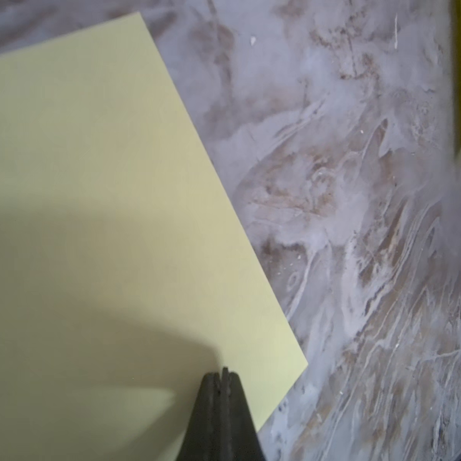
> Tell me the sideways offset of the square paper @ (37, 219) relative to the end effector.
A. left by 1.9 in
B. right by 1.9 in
A
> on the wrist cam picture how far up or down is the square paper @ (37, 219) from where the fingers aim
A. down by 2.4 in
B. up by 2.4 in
B
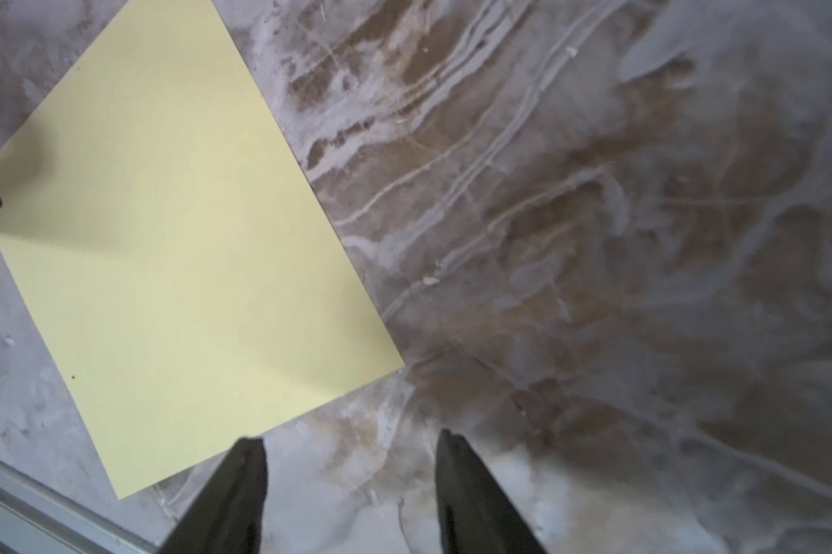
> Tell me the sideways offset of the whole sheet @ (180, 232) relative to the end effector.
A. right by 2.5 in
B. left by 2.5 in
B
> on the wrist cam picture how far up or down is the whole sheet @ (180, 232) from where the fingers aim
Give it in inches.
Up by 0.6 in.
